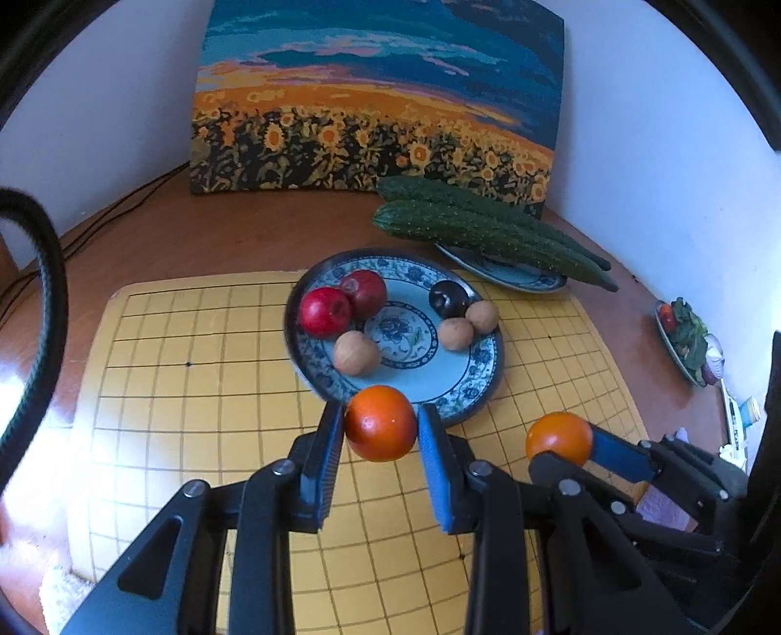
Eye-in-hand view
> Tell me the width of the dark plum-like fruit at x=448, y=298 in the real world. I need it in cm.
Around 2.9 cm, I'd say.
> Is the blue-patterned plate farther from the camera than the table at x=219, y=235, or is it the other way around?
Looks like the table.
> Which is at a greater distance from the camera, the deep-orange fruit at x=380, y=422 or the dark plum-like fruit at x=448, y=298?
The dark plum-like fruit is the farther one.
